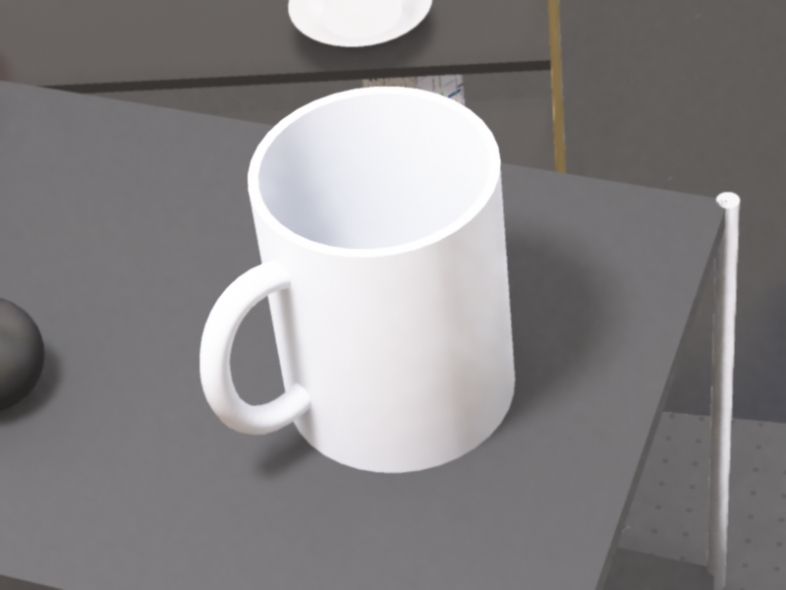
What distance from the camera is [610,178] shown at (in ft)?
8.577

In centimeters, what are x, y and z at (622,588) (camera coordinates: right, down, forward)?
(10.8, 13.8, 101.0)

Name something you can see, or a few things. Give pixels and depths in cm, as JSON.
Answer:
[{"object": "mug", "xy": [378, 318], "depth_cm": 70.6}]

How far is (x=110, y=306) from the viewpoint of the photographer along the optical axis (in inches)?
32.84

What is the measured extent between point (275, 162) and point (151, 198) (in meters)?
0.151

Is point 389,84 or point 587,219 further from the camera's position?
point 389,84

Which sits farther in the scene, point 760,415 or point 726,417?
point 760,415

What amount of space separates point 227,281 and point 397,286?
156 mm

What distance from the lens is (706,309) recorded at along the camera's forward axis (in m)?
2.446

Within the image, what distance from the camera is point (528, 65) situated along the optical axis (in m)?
2.140

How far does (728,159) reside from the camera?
262.0 cm

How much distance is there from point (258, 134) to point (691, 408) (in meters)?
1.505

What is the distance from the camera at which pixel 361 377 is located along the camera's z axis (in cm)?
72.8

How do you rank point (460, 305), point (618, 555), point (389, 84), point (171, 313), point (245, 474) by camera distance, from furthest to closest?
point (389, 84), point (618, 555), point (171, 313), point (245, 474), point (460, 305)

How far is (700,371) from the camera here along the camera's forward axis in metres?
2.380

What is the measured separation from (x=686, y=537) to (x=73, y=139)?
0.359 meters

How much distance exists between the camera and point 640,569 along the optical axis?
1.016 metres

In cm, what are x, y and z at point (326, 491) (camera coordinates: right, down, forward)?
(-2.3, 6.9, 75.9)
